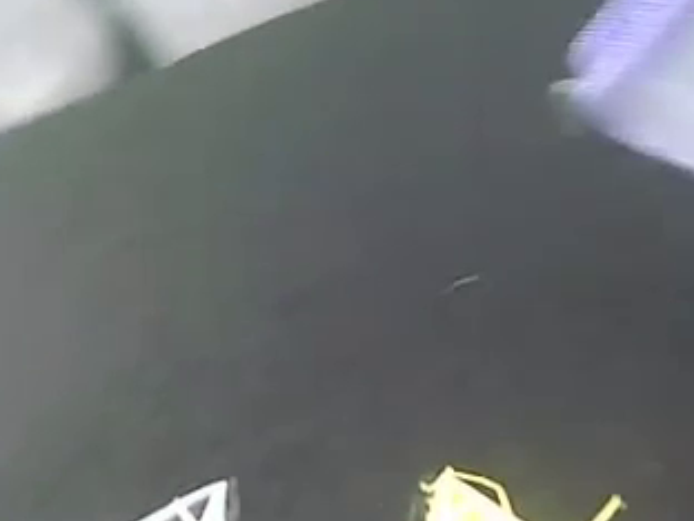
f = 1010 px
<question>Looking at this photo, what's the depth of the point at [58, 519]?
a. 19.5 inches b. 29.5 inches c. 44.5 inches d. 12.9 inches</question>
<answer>d</answer>
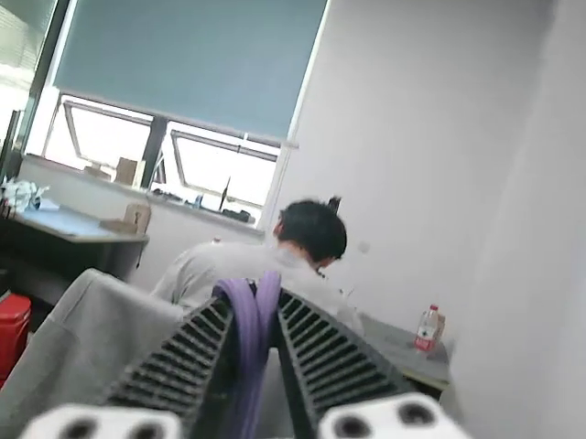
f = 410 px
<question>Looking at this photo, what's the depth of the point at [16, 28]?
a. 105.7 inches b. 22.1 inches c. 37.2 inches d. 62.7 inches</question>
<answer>a</answer>
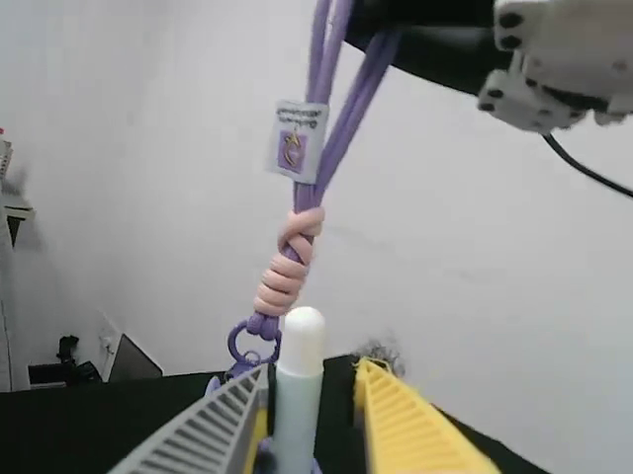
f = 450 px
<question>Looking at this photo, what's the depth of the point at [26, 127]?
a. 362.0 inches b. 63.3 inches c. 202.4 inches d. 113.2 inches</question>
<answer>b</answer>
